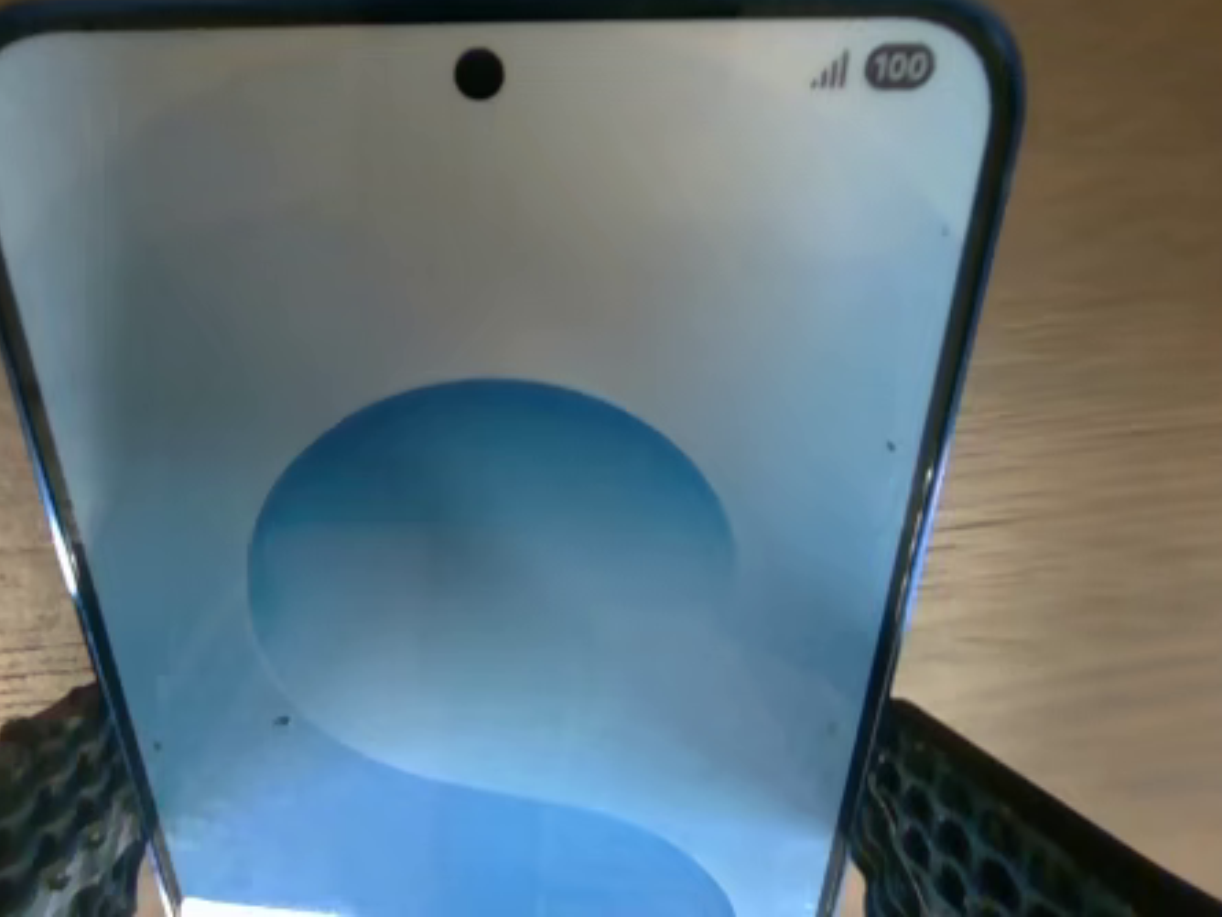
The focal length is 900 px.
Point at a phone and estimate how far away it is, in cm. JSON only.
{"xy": [481, 275], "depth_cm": 6.6}
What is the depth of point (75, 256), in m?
0.066
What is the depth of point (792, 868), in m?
0.095
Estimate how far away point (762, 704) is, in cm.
8.5
